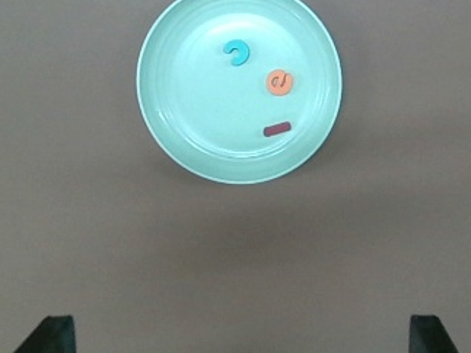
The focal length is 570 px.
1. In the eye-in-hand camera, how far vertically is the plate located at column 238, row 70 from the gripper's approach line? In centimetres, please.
Relative to where the jaws point in the wrist view, the plate located at column 238, row 70 is 7 centimeters up.
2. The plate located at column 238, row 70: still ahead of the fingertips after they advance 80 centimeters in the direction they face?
no
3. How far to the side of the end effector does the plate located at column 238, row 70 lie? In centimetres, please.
For the fingers to line up with the plate located at column 238, row 70, the hand should shift 3 centimeters left.
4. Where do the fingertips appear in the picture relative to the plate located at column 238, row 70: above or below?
In the picture, the fingertips are below the plate located at column 238, row 70.
